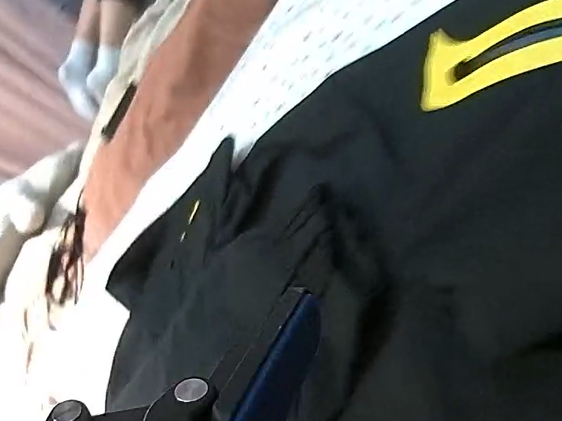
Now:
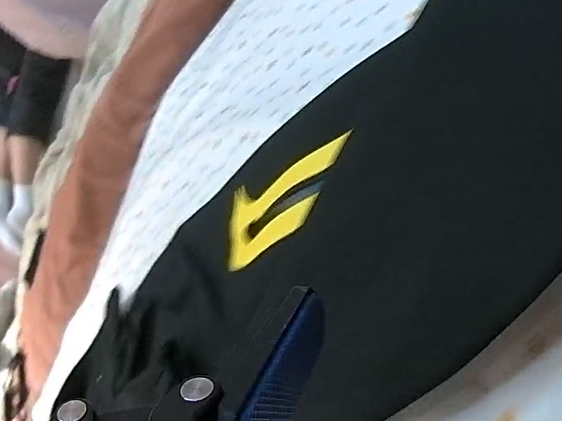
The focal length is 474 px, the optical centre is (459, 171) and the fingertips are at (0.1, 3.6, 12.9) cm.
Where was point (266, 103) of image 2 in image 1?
out of view
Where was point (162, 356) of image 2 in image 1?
[310, 200]
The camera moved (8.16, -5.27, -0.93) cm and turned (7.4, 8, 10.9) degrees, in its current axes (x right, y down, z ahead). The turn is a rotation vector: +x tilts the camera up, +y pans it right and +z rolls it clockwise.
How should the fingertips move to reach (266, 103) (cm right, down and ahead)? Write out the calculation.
Match in image 1: out of view, so can't triangulate
Depth by eye ≈ 33.7 cm
Right of the camera ≈ -14.6 cm
Down from the camera ≈ -5.2 cm
From the fingertips = (right, down, depth) − fingertips = (-14.6, -5.2, 33.7) − (0.1, 3.6, 12.9) = (-14.7, -8.8, 20.8) cm
Would the fingertips close on that exact spot? no
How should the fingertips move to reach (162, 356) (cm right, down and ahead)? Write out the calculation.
Match in image 1: (310, 200)
Lens distortion: too large to triangulate
Depth by eye ≈ 24.6 cm
Right of the camera ≈ -19.2 cm
Down from the camera ≈ 12.0 cm
From the fingertips = (right, down, depth) − fingertips = (-19.2, 12.0, 24.6) − (0.1, 3.6, 12.9) = (-19.3, 8.4, 11.7) cm
Would the fingertips close on that exact spot? no
